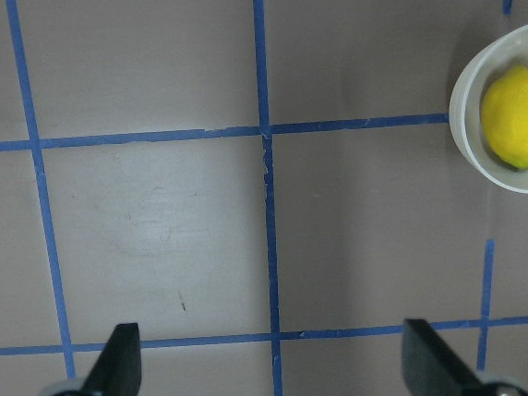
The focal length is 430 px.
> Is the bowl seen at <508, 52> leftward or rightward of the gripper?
right
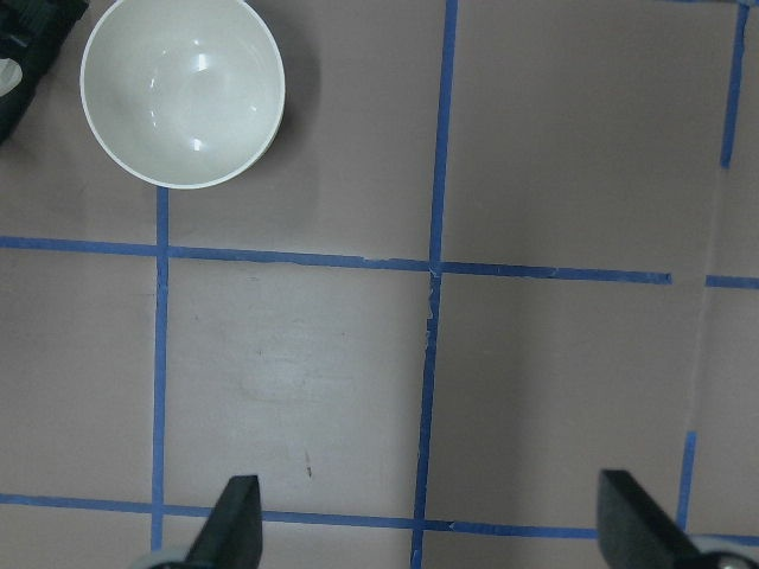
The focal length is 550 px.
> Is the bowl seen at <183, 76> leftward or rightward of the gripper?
left
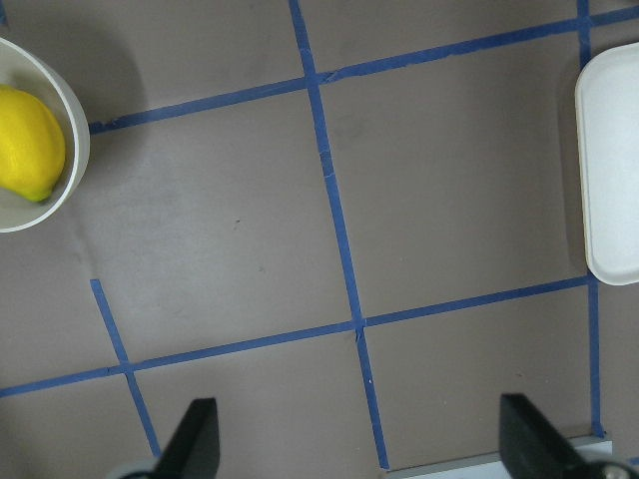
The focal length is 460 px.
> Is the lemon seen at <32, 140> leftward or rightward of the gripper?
left
